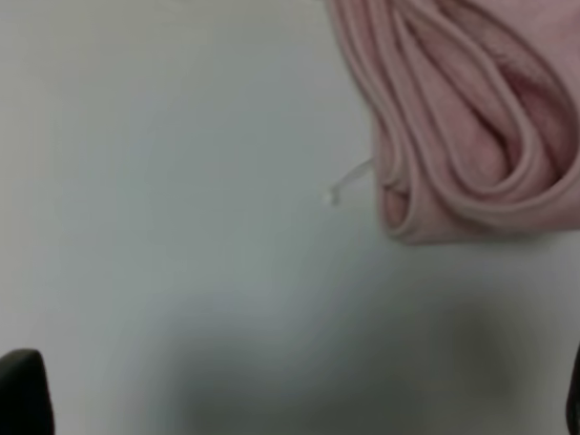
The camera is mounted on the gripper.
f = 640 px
Q1. distance from camera to the spot at pixel [15, 252]?
(A) 20 inches
(B) 6 inches
(C) 9 inches
(D) 13 inches
A1. (C) 9 inches

Q2. distance from camera to the spot at pixel [33, 246]?
(A) 9 inches
(B) 18 inches
A2. (A) 9 inches

Q3. distance from camera to the spot at pixel [554, 411]?
(A) 23 inches
(B) 12 inches
A3. (B) 12 inches

Q4. distance from camera to the spot at pixel [212, 119]?
(A) 5 inches
(B) 1 inch
(C) 10 inches
(D) 2 inches
A4. (C) 10 inches

Q5. distance from camera to the spot at pixel [94, 105]?
(A) 39 inches
(B) 19 inches
(C) 10 inches
(D) 78 inches
A5. (C) 10 inches

Q6. distance from camera to the spot at pixel [331, 303]?
(A) 11 inches
(B) 18 inches
A6. (A) 11 inches

